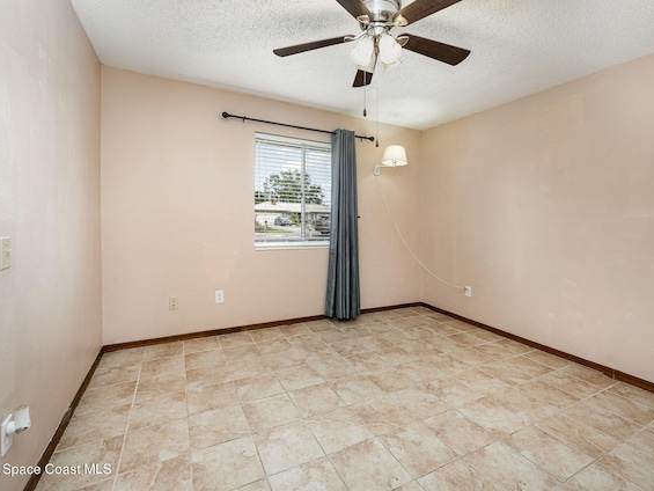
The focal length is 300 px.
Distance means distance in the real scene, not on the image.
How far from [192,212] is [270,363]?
1592mm

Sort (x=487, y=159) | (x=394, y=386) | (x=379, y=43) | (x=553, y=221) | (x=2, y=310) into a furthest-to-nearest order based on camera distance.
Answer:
(x=487, y=159), (x=553, y=221), (x=394, y=386), (x=379, y=43), (x=2, y=310)

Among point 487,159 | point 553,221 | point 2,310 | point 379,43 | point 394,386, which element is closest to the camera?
point 2,310

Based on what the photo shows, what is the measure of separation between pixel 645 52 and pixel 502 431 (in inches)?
111

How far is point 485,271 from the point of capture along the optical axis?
344 cm

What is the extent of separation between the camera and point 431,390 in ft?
7.09

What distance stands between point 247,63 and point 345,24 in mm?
926

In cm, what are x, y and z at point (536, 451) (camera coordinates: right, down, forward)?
(110, 108, 160)

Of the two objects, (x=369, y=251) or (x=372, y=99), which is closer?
(x=372, y=99)

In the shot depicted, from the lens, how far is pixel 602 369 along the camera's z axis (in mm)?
2478

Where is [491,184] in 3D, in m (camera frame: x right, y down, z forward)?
(1.81, -0.67, 3.35)

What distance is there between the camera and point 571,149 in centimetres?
267

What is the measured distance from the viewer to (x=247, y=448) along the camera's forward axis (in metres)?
1.58

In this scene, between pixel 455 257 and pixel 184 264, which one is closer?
pixel 184 264

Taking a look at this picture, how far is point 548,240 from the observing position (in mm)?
2855

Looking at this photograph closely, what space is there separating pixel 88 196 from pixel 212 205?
3.27 feet

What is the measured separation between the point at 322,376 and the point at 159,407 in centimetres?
111

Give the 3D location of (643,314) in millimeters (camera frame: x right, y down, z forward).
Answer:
(2355, 513, 2275)

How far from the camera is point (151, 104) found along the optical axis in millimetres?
2750

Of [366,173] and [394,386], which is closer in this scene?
[394,386]

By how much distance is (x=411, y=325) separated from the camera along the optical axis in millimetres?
3516

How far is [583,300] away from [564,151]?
1317mm

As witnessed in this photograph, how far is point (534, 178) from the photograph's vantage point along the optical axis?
2954 millimetres
